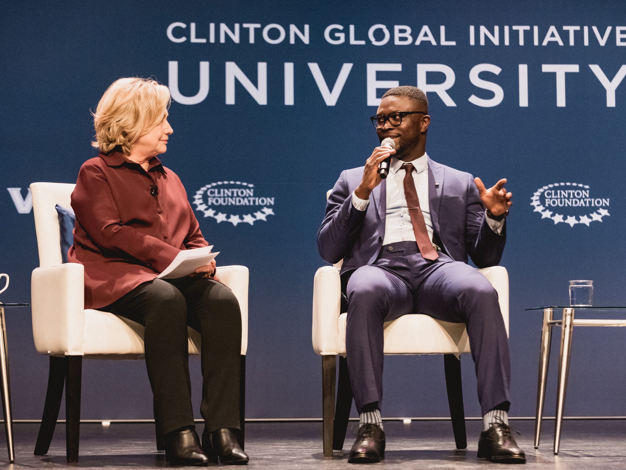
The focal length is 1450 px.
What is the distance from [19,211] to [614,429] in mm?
3132

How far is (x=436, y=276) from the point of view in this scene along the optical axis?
4793 millimetres

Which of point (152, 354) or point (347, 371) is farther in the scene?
point (347, 371)

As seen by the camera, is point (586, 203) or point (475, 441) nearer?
point (475, 441)

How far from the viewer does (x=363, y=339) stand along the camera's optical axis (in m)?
4.36

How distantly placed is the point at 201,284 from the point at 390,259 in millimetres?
859

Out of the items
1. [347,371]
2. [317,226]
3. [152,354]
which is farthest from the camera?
[317,226]

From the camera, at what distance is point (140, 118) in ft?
15.9

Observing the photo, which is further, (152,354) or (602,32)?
(602,32)

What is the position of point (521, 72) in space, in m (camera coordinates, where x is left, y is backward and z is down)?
(-1.11, -7.74, -0.87)

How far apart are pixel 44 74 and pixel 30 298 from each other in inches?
45.8

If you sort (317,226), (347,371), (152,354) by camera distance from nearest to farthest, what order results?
(152,354) < (347,371) < (317,226)

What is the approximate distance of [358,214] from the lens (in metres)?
4.96

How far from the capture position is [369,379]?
4.33 meters

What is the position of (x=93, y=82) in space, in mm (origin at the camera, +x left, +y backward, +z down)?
(1139, -7542, -790)

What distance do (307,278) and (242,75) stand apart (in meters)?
1.12

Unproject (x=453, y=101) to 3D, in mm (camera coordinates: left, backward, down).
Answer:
(-740, -7665, -705)

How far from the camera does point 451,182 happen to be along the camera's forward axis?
5.42 metres

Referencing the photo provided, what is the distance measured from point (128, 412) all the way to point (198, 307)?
117 inches

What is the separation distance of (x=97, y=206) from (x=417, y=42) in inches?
140

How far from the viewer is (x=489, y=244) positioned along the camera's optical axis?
5.03m

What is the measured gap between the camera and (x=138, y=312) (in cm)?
432

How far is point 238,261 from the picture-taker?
747 cm
